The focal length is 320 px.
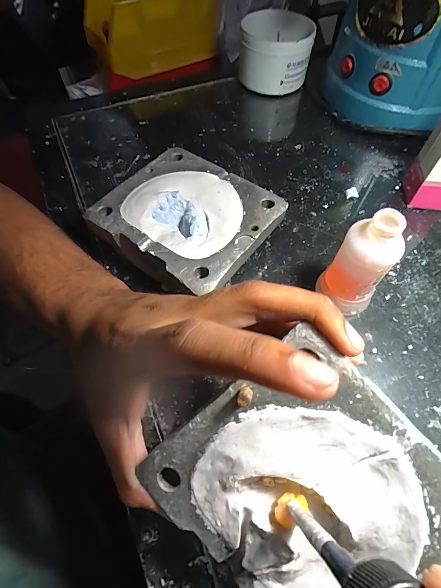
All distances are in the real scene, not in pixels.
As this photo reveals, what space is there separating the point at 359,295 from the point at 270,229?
0.283 ft

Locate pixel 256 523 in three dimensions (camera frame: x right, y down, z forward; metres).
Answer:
(0.016, 0.102, 0.142)

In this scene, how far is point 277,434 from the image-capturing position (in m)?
0.14

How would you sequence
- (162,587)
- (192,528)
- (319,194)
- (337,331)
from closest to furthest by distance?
1. (337,331)
2. (192,528)
3. (162,587)
4. (319,194)

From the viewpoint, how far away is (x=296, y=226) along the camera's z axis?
30.9 centimetres

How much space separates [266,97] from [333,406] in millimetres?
414

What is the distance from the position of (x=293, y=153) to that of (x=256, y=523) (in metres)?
0.35

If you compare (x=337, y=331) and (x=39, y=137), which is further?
(x=39, y=137)

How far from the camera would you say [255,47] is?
38.5 centimetres

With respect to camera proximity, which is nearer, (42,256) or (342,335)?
(342,335)

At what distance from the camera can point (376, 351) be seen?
246 mm

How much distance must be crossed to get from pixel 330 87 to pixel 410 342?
1.065ft

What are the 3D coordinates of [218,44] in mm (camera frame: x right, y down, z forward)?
(-3, -388, 497)

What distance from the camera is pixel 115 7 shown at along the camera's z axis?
16.05 inches

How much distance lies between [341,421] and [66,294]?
7.01 inches

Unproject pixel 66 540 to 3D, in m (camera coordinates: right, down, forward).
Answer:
(-0.141, 0.226, 0.292)

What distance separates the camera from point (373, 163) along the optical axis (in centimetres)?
35.4

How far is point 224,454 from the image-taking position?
14.7cm

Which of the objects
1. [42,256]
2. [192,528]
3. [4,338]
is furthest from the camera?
[4,338]

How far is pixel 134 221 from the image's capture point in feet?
0.84

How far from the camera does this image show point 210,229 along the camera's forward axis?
255 mm

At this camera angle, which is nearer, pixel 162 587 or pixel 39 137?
pixel 162 587

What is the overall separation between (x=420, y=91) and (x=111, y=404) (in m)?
0.41
